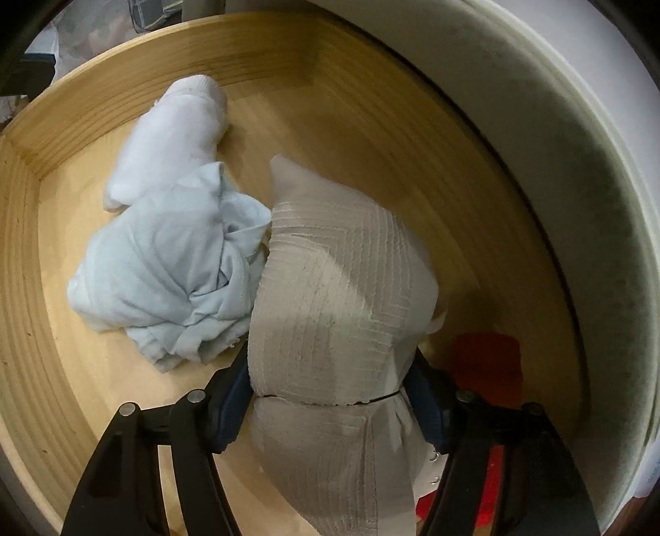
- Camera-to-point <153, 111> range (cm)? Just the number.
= 9.1
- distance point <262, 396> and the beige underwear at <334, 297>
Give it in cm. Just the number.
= 4.7
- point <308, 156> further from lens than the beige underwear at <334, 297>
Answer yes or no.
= Yes.
